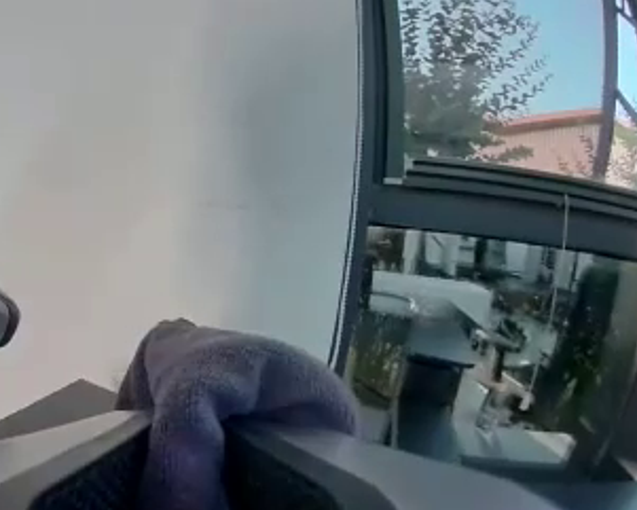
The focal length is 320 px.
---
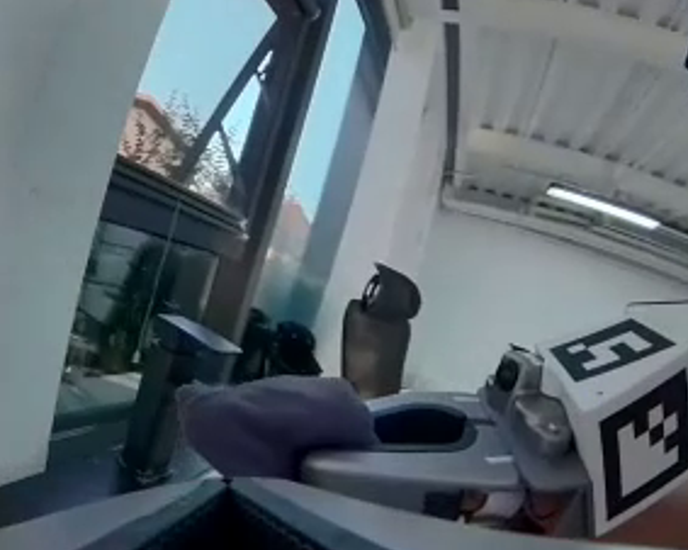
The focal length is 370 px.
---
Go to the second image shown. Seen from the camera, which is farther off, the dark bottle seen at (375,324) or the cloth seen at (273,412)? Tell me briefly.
The dark bottle is further away.

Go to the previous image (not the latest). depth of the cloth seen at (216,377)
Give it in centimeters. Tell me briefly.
That's 8.4 centimeters.

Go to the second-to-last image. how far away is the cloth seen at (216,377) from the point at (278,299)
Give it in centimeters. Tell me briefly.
My estimate is 27.2 centimeters.

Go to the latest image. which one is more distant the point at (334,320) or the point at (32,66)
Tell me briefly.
That's the point at (334,320).

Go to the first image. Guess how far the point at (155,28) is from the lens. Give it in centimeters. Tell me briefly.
35.9 centimeters from the camera.

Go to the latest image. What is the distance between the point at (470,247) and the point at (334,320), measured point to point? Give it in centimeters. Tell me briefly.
I'd say 334.7 centimeters.

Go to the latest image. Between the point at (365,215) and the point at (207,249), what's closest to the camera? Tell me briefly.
The nearer one is the point at (207,249).

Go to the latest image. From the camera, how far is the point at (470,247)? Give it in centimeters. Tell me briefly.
484.6 centimeters or so.

